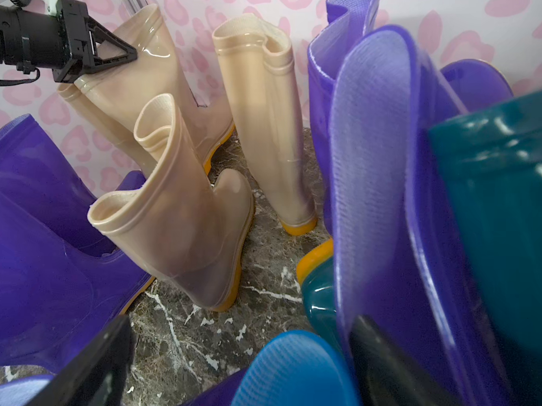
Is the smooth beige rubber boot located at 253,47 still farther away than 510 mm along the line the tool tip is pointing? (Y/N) N.
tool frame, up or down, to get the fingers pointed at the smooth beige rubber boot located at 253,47 Up.
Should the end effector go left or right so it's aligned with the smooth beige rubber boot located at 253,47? right
